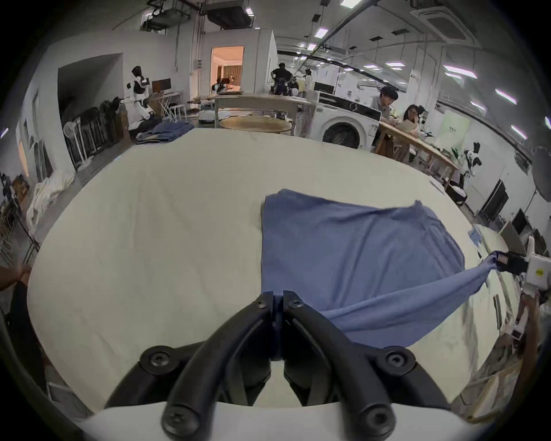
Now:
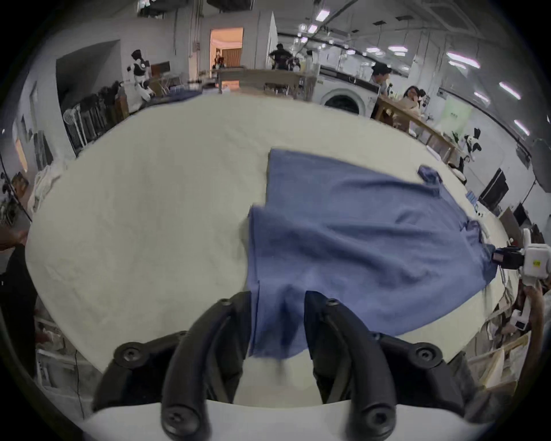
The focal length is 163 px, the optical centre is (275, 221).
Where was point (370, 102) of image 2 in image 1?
[371, 129]
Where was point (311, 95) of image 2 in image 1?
[310, 124]
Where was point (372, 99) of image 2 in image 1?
[373, 126]
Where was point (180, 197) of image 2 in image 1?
[163, 329]
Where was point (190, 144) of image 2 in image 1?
[167, 236]
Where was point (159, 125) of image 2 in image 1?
[139, 185]
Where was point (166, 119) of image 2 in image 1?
[148, 174]
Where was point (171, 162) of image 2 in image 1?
[148, 267]
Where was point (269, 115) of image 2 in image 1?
[261, 172]
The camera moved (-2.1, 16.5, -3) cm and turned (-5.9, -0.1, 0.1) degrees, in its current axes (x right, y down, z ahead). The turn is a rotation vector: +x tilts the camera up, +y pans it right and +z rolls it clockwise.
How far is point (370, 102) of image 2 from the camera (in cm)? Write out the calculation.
In image 1: (371, 129)
Lens distortion: too large to triangulate
Depth by eye ≈ 105.5 cm
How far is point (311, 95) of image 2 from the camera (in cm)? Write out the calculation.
In image 1: (310, 124)
Lens distortion: too large to triangulate
Depth by eye ≈ 110.6 cm
